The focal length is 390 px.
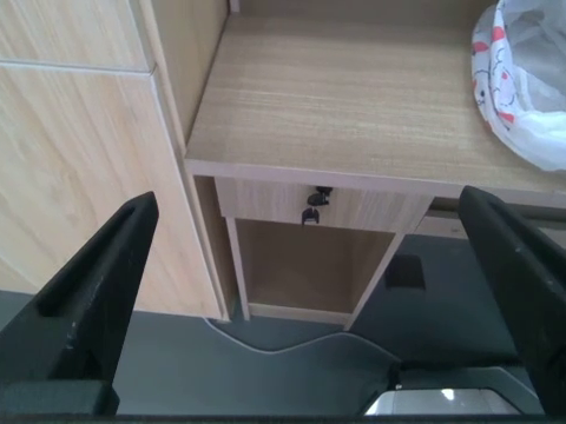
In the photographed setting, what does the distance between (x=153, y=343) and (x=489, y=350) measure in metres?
0.912

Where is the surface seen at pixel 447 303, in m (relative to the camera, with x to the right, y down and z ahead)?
(0.473, 0.264, 1.132)

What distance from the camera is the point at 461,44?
2.032 ft

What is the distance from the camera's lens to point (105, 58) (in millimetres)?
364

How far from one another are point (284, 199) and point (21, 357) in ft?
1.520

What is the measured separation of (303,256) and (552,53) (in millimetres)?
672

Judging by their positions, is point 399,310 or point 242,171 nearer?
point 242,171

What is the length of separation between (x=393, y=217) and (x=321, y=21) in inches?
13.41

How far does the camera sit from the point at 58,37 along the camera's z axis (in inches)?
13.76

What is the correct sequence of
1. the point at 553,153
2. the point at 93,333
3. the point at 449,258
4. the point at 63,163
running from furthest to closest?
the point at 449,258 → the point at 63,163 → the point at 553,153 → the point at 93,333

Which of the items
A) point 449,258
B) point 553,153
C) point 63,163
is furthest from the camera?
point 449,258

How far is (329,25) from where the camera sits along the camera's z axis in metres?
0.632

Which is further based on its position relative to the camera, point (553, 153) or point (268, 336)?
point (268, 336)

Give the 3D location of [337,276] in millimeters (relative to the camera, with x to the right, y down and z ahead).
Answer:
(143, 170, 1026)

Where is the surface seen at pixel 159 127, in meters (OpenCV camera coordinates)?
(-0.139, -0.094, 0.435)

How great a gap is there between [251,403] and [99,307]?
0.991 meters

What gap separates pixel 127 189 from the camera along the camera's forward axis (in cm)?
54.1

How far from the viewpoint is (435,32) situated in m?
0.635

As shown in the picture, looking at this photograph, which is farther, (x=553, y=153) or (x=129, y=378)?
(x=129, y=378)

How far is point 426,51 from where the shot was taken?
0.603m

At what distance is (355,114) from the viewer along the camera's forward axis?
0.515 meters

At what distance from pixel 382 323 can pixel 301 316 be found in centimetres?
24.3

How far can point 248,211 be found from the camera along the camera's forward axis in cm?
56.6
